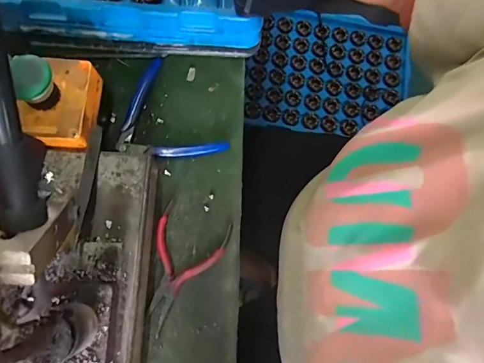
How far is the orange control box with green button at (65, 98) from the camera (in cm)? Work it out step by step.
Edge pixels: (59, 58), (59, 148)
Actual size parallel to the image plane: about 7.9 cm
Apparent size = 148 - 58 = 90 px
Focal length: about 370 px
Distance from the camera = focal length * actual size / apparent size = 370 * 7.9 / 90 = 32.5 cm
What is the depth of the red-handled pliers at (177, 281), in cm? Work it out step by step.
Edge pixels: (173, 199), (155, 338)
Actual size parallel to the image plane: about 13.5 cm
Apparent size = sqrt((173 - 155)^2 + (338 - 199)^2) = 140 px
Distance from the camera = focal length * actual size / apparent size = 370 * 13.5 / 140 = 35.7 cm
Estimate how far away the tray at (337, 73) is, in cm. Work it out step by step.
Edge pixels: (245, 73), (409, 73)
Actual size parallel to the image plane: about 32.6 cm
Apparent size = 409 - 245 = 164 px
Distance from the camera = focal length * actual size / apparent size = 370 * 32.6 / 164 = 73.5 cm
